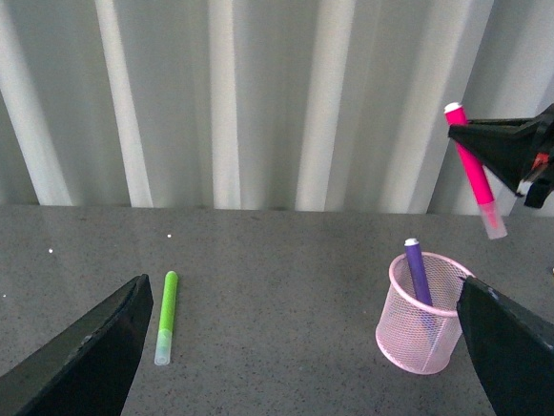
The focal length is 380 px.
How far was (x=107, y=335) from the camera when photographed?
0.247 feet

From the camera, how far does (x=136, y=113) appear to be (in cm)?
55.3

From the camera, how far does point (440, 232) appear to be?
0.646 meters

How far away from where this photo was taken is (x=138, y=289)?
0.090m

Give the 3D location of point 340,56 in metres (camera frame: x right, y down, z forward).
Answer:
(0.088, -0.210, 0.531)

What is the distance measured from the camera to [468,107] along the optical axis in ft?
2.022

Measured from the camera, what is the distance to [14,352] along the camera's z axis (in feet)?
1.271

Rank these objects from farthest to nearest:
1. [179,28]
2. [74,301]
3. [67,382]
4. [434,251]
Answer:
1. [434,251]
2. [179,28]
3. [74,301]
4. [67,382]

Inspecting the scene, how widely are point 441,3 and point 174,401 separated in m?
0.583

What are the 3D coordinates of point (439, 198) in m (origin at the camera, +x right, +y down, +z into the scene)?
(0.303, -0.017, 0.718)

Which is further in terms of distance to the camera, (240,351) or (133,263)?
(133,263)

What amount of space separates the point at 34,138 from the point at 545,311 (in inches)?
29.96

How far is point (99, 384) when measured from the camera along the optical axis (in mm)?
74

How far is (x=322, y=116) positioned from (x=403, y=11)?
0.590 ft

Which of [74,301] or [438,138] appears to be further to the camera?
[438,138]

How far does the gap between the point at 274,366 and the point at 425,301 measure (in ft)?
0.560

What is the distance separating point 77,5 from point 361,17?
38.8 centimetres

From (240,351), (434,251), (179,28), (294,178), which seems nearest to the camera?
(240,351)

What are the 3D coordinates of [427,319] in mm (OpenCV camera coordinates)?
(140, 103, 354)

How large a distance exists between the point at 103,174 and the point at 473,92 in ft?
2.072

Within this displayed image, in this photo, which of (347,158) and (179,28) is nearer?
(179,28)

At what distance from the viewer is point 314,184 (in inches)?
25.56

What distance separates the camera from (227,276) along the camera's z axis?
51.3 cm
